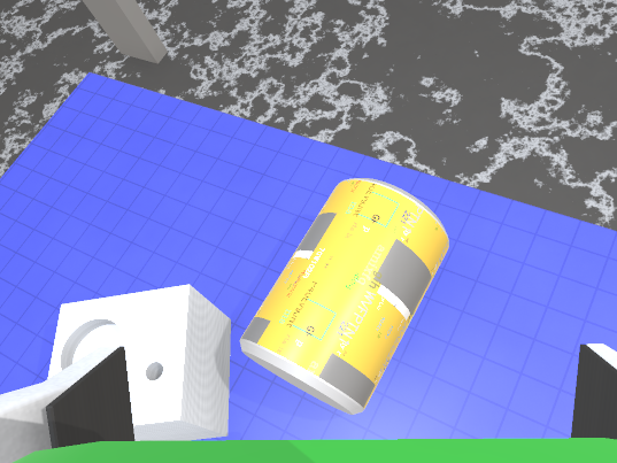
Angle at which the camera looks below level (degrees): 56
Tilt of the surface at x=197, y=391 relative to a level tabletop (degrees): 90
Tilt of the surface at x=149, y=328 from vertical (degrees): 90
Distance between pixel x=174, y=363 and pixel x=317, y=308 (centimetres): 8
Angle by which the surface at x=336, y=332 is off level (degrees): 27
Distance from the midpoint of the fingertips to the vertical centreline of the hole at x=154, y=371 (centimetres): 14
